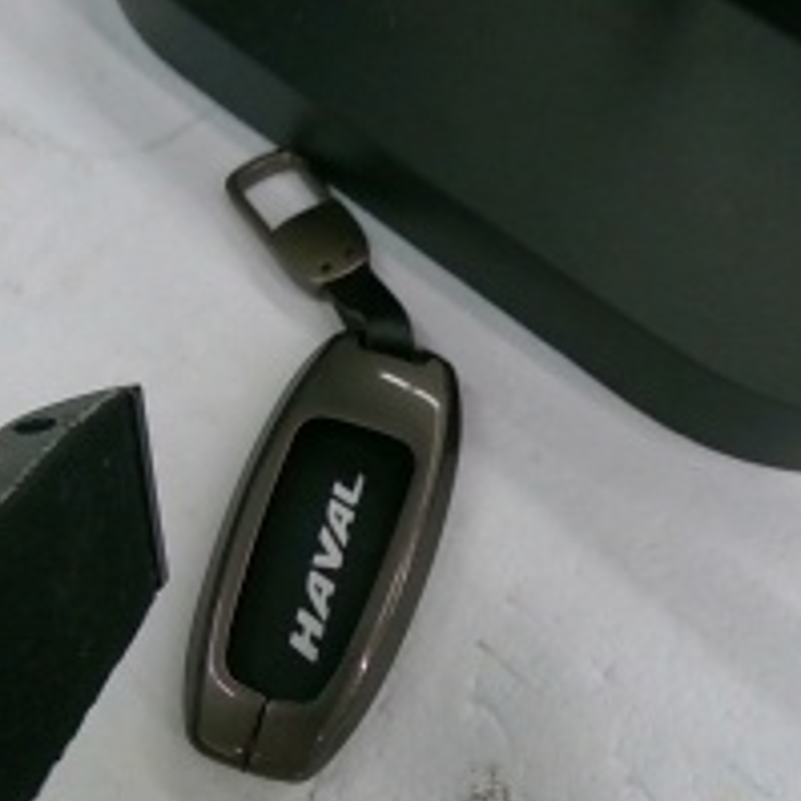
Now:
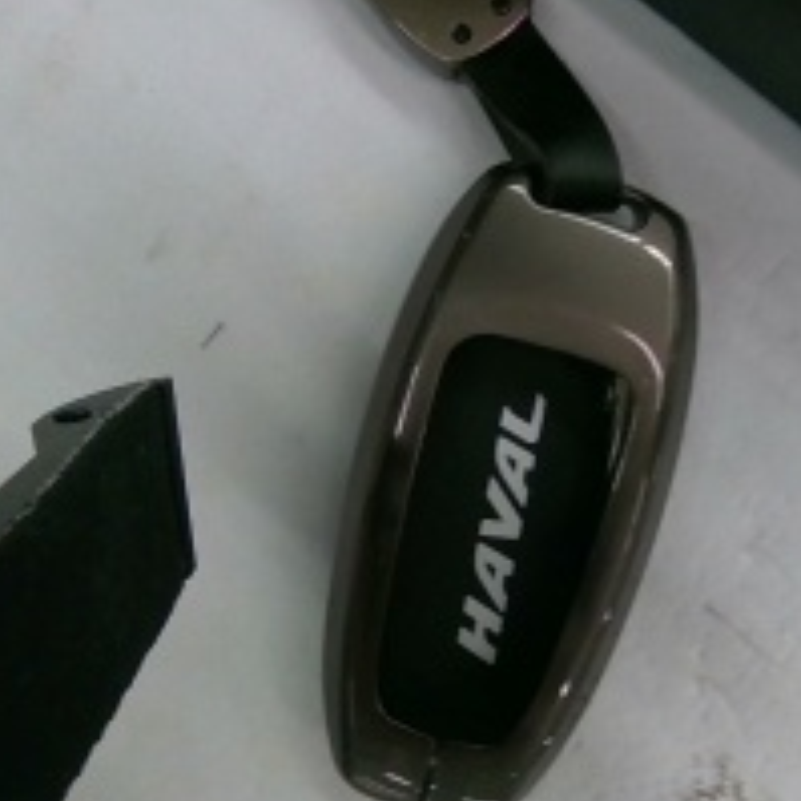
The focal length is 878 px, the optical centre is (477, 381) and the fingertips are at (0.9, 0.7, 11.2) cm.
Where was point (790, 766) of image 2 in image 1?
[547, 774]
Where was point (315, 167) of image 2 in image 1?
[226, 342]
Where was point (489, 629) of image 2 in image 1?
[313, 634]
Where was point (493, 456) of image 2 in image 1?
[326, 512]
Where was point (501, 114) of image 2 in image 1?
[344, 305]
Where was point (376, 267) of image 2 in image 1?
[258, 401]
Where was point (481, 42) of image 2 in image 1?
[336, 271]
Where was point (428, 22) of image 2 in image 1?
[305, 261]
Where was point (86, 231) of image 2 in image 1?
[68, 374]
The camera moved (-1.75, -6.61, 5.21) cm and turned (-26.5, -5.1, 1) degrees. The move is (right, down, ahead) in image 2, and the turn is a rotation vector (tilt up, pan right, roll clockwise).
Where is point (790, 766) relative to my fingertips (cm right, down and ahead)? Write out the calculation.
In image 1: (547, 774)
Lens distortion: small
With the camera's turn undone = (547, 774) rotated by (26.5, 5.1, -1) degrees = (621, 344)
Shift in y = 344 - 766 = -422 px
Pixels from centre = 344 - 381 = -37 px
Depth = (focal length * move down - pixels from centre * move ahead) / shift = (878 * (-6.61) - (-37) * 5.21) / (-422) = (-5803.58 - (-192.77)) / (-422) = -5610.81 / (-422) = 13.3 cm
Right of the camera = (x - centre x) * depth / focal length = (790 - 477) * 13.3 / 878 = 4.7 cm
Down from the camera = (y - centre y) * depth / focal length = (766 - 381) * 13.3 / 878 = 5.8 cm
Offset = (right, down, depth) - fingertips = (4.7, 5.8, 13.3) - (0.9, 0.7, 11.2) = (3.8, 5.1, 2.1) cm
Between the fingers? no
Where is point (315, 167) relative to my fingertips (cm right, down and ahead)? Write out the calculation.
In image 1: (226, 342)
Lens distortion: small
With the camera's turn undone = (226, 342) rotated by (26.5, 5.1, -1) degrees = (277, -96)
Shift in y = -96 - 167 = -263 px
Pixels from centre = -96 - 381 = -477 px
Depth = (focal length * move down - pixels from centre * move ahead) / shift = (878 * (-6.61) - (-477) * 5.21) / (-263) = (-5803.58 - (-2485.17)) / (-263) = -3318.41 / (-263) = 12.6 cm
Right of the camera = (x - centre x) * depth / focal length = (315 - 477) * 12.6 / 878 = -2.3 cm
Down from the camera = (y - centre y) * depth / focal length = (167 - 381) * 12.6 / 878 = -3.1 cm
Offset = (right, down, depth) - fingertips = (-2.3, -3.1, 12.6) - (0.9, 0.7, 11.2) = (-3.2, -3.8, 1.4) cm
Between the fingers? no
